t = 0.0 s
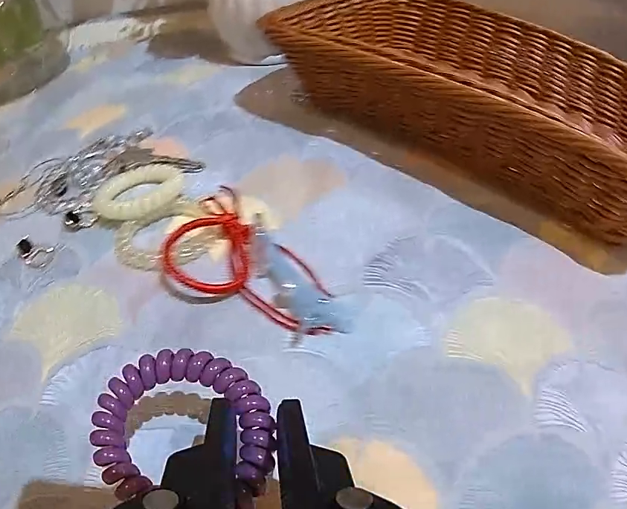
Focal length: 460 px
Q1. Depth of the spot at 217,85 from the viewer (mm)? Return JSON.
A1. {"estimate_mm": 359}

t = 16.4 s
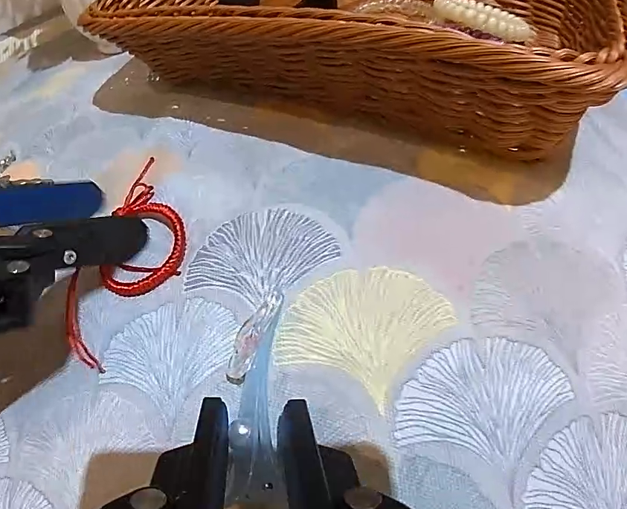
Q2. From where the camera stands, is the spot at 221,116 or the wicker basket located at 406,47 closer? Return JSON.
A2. {"estimate": "wicker basket located at 406,47"}

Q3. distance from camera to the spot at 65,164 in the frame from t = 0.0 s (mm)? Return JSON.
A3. {"estimate_mm": 285}

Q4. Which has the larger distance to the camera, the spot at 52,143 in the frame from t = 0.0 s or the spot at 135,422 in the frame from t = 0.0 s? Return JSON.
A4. {"estimate": "spot at 52,143 in the frame from t = 0.0 s"}

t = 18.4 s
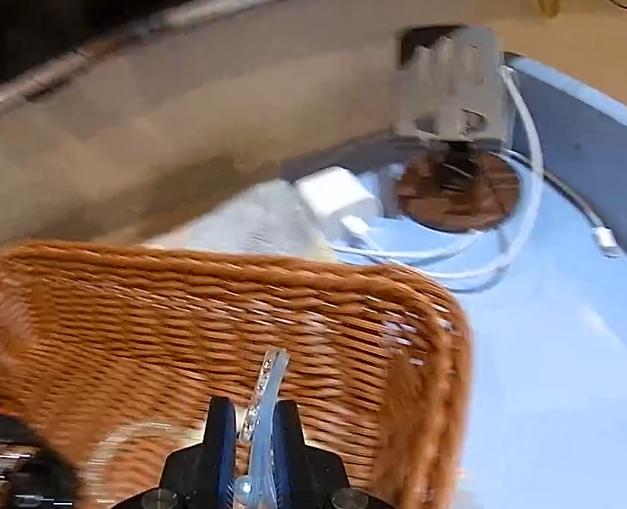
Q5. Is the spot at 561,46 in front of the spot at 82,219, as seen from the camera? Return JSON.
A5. {"estimate": false}

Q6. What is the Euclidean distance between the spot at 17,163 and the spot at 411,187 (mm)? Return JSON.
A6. {"estimate_mm": 306}

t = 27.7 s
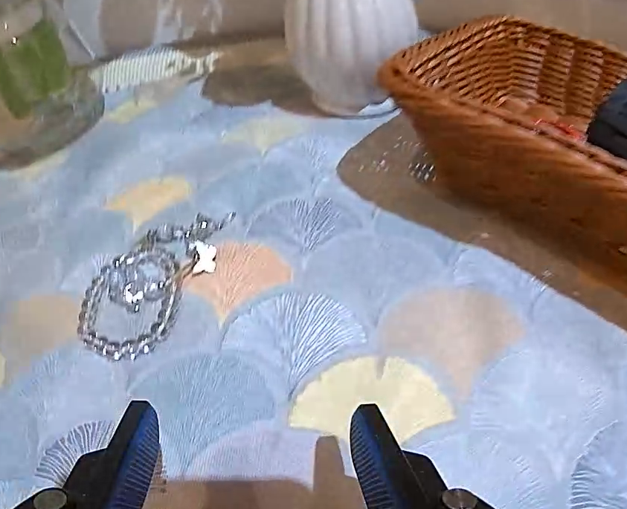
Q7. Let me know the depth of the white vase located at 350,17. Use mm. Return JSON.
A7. {"estimate_mm": 256}

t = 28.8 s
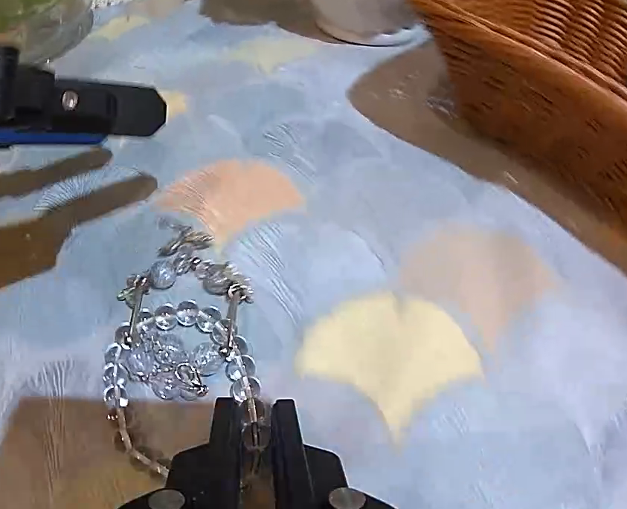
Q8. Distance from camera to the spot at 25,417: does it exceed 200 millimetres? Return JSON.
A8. {"estimate": false}

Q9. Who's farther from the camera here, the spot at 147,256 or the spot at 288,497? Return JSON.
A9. {"estimate": "spot at 147,256"}

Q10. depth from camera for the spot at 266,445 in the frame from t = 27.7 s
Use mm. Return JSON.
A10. {"estimate_mm": 148}

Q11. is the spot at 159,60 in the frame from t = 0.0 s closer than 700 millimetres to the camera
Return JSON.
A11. {"estimate": true}

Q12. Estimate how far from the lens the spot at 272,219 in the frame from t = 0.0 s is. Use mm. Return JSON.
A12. {"estimate_mm": 233}

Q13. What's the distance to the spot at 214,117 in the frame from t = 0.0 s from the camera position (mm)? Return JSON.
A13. {"estimate_mm": 315}

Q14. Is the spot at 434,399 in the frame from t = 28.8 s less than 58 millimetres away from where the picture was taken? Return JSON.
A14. {"estimate": false}

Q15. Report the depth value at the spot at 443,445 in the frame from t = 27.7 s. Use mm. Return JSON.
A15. {"estimate_mm": 142}

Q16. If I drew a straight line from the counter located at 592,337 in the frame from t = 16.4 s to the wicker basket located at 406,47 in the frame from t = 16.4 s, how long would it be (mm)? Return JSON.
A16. {"estimate_mm": 113}

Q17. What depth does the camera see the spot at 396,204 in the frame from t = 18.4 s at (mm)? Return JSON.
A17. {"estimate_mm": 321}

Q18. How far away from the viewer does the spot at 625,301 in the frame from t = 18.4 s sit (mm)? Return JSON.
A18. {"estimate_mm": 225}

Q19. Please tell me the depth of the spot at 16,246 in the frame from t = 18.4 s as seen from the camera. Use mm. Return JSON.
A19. {"estimate_mm": 257}

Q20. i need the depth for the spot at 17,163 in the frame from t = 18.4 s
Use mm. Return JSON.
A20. {"estimate_mm": 304}

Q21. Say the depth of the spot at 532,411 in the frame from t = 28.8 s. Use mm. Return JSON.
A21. {"estimate_mm": 125}

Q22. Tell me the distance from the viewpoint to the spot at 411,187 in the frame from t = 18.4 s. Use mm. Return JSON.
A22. {"estimate_mm": 325}

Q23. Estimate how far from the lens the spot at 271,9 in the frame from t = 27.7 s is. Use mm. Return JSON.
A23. {"estimate_mm": 384}

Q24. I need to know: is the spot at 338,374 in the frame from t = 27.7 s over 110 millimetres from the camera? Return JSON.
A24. {"estimate": true}

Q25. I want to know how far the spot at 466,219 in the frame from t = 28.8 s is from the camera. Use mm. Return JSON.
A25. {"estimate_mm": 175}

